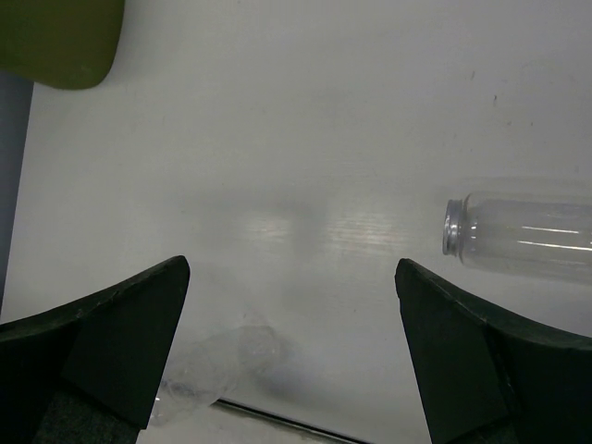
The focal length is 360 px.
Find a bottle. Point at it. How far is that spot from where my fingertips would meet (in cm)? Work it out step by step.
Where the fingertips would meet: at (289, 266), depth ≈ 14.9 cm
Bottle: at (527, 235), depth ≈ 34.2 cm
Forward = object depth − fingertip depth = 34.2 − 14.9 = 19.3 cm
Right of the fingertips ≈ 21.8 cm
Down from the fingertips ≈ -0.4 cm
Total distance = √(forward² + right² + down²) = √(19.3² + 21.8² + (-0.4)²) = 29.1 cm
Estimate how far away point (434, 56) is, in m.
0.395
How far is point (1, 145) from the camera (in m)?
0.716
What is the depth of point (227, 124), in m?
0.505
